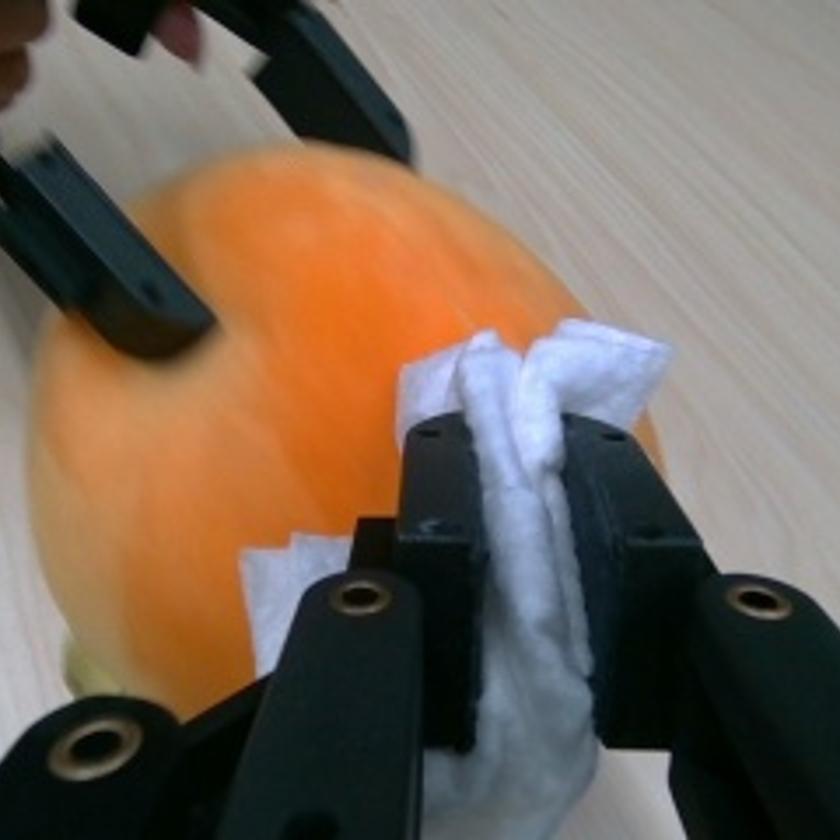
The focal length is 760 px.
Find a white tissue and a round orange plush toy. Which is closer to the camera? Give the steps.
White tissue: pixel (502, 792), depth: about 7.7 cm
Round orange plush toy: pixel (218, 449), depth: about 10.7 cm
Depths: 7.7 < 10.7
Answer: white tissue
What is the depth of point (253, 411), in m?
0.107
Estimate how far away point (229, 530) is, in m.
0.100
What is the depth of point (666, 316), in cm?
27.7
